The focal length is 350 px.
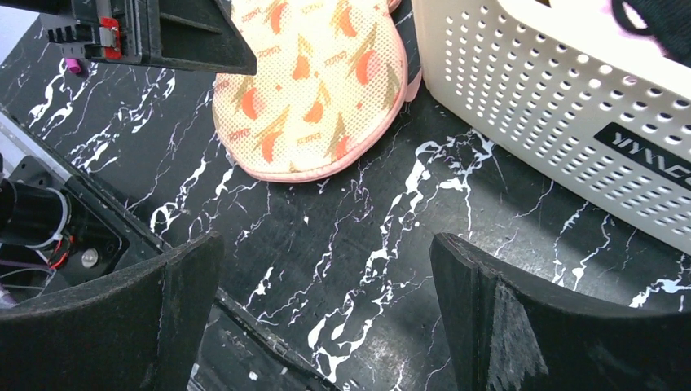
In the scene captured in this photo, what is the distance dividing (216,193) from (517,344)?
32.0 cm

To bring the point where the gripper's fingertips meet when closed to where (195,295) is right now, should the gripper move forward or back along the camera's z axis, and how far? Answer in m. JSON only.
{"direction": "back", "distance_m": 0.031}

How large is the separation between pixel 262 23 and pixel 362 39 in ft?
0.321

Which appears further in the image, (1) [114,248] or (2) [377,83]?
(1) [114,248]

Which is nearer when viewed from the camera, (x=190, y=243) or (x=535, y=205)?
(x=190, y=243)

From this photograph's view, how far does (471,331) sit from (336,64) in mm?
254

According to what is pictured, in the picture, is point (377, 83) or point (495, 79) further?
point (377, 83)

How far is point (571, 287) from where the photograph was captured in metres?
0.257

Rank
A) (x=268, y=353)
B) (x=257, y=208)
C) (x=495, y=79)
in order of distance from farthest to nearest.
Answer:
(x=257, y=208) → (x=268, y=353) → (x=495, y=79)

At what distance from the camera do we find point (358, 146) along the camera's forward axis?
0.928 feet

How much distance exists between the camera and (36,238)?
13.65 inches

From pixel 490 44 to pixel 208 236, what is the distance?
0.172 metres

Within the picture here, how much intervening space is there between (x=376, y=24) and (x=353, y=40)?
0.95 inches

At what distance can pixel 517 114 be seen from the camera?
226mm

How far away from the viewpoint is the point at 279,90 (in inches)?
12.39

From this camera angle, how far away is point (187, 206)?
35.4 centimetres

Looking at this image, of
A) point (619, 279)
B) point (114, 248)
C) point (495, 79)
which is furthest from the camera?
point (114, 248)

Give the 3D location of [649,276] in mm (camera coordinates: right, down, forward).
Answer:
(214, 55, 247)

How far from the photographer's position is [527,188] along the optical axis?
28.1cm

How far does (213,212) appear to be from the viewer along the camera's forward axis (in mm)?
345

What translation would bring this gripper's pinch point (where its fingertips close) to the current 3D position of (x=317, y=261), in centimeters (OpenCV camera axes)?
(-1.7, 3.7, 15.8)

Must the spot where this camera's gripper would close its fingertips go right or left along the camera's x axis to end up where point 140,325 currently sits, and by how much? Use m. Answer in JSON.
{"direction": "left", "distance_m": 0.042}

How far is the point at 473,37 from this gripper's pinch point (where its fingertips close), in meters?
0.142

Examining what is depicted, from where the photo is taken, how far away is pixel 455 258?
0.120 m

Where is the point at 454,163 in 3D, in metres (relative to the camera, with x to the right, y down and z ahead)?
(0.092, -0.030, 0.300)

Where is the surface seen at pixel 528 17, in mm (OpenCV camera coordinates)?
(77, -76, 147)

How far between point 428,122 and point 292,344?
0.736ft
